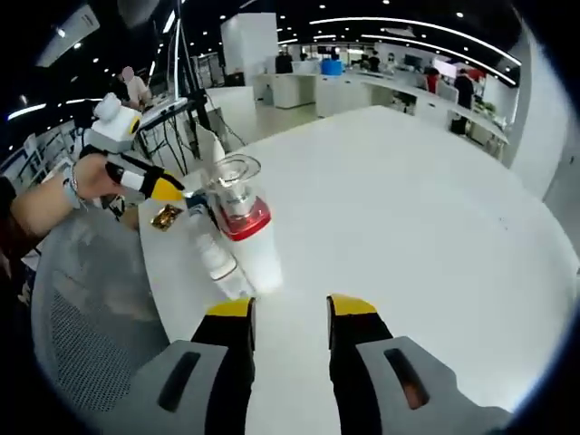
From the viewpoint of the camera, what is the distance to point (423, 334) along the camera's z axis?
157 mm

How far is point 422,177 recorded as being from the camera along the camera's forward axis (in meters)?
0.372

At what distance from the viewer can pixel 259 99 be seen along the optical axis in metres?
3.661

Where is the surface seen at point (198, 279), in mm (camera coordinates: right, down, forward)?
(-134, 94, 240)

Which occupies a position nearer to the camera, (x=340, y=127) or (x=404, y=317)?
(x=404, y=317)

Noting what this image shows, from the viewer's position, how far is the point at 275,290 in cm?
22.6

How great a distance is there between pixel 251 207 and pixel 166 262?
0.233 meters

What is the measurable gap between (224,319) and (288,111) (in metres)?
3.584

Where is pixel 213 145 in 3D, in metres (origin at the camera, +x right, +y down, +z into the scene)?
(-0.055, -0.049, 0.122)

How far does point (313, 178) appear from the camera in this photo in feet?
1.271

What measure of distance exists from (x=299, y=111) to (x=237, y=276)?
354.1cm

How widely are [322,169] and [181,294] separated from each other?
36.2cm

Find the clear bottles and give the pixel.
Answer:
(217,258)

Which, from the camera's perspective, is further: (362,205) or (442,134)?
(442,134)

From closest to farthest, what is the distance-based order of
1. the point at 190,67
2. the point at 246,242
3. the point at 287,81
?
the point at 246,242 → the point at 190,67 → the point at 287,81

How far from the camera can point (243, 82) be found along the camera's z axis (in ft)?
10.906

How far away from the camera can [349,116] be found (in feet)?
2.270

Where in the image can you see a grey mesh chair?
[91,335]

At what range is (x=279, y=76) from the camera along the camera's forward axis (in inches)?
112.42

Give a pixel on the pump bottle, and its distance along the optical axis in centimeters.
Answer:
(237, 203), 13.0 centimeters
